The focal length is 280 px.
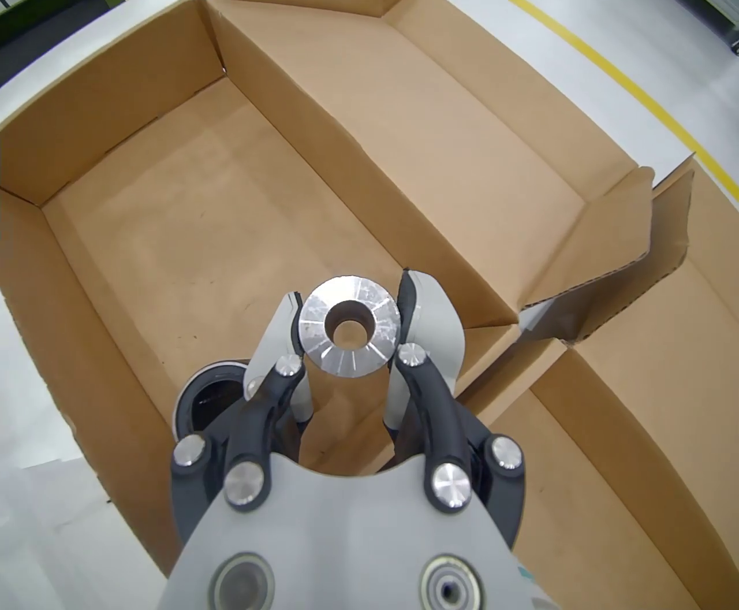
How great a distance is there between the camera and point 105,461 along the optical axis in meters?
0.131

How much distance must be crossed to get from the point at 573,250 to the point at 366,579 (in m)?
0.201

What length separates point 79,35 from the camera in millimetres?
261

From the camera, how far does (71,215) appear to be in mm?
217

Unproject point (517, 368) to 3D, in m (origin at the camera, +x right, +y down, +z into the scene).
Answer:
(0.081, 0.038, 0.136)

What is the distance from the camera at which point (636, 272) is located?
0.389ft

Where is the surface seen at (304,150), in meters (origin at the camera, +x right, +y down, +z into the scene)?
(-0.041, -0.112, 0.213)

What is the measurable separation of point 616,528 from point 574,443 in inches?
2.78

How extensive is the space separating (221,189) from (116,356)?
14.6cm

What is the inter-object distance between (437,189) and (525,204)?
3.21 inches

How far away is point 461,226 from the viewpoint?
15.0 cm

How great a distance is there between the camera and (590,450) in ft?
0.574

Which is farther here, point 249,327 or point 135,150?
point 135,150

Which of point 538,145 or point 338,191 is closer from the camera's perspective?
point 338,191

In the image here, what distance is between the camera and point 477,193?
171 millimetres

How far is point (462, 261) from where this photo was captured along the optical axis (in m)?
0.143

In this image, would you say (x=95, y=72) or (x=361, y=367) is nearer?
(x=361, y=367)

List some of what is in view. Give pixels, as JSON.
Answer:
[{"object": "silver metal ring", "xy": [350, 333]}]
